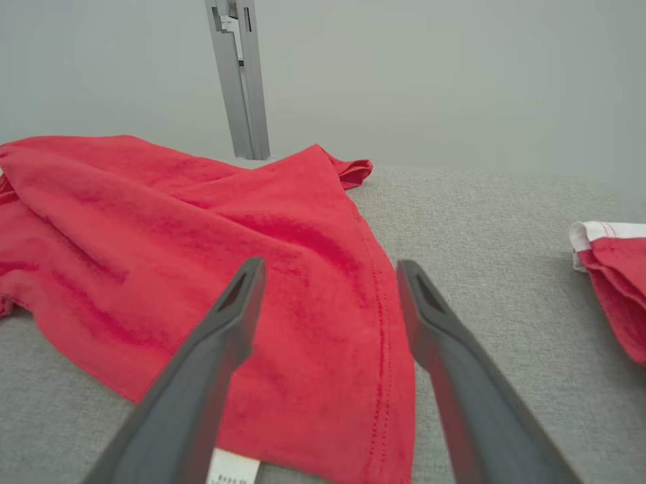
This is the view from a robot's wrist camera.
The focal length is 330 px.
(1) Find the distance between the surface at 274,360 and the camera. I need it in cm.
Solution: 17.6 centimetres.
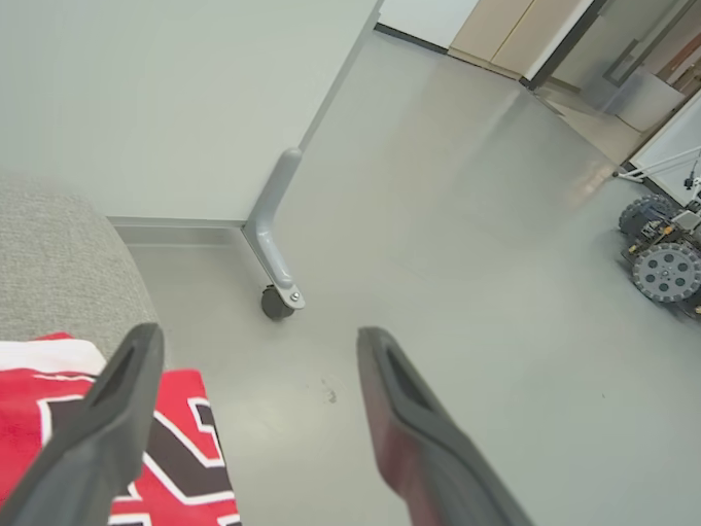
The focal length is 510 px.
(2) Find the distance between the surface at 68,110 and the camera. I need it in cm.
Solution: 59.0 centimetres.
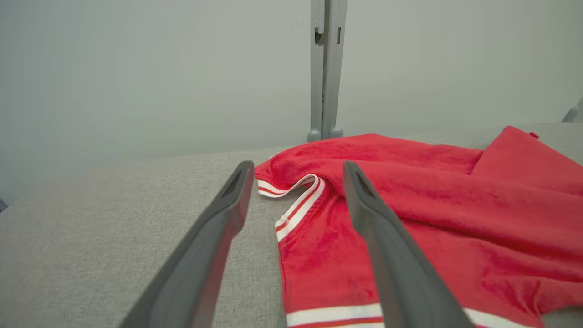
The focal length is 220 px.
(3) Find the distance between the surface at 323,238 and the camera. I need it in cm.
Solution: 19.7 centimetres.
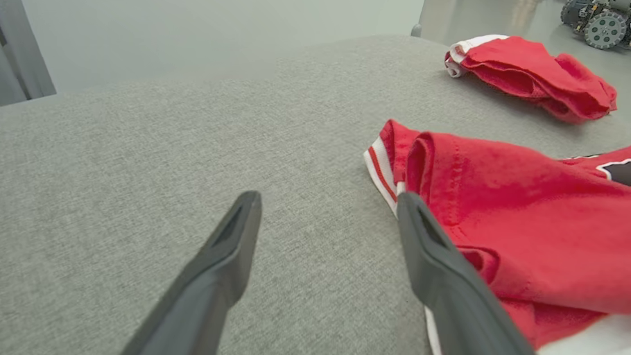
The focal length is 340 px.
(4) Find the distance between the surface at 558,96 and the camera. I need it in cm.
Solution: 29.6 centimetres.
